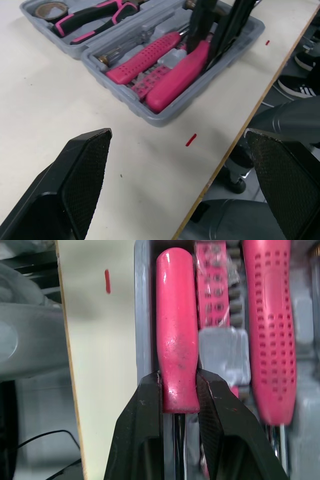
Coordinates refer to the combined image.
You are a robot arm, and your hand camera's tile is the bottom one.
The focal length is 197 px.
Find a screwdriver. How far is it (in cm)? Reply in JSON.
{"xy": [176, 330], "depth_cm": 9.2}
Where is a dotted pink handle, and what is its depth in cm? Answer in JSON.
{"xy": [270, 330], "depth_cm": 9.9}
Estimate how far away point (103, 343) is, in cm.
13.2
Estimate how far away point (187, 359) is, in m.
0.091
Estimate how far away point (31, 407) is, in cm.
76.8
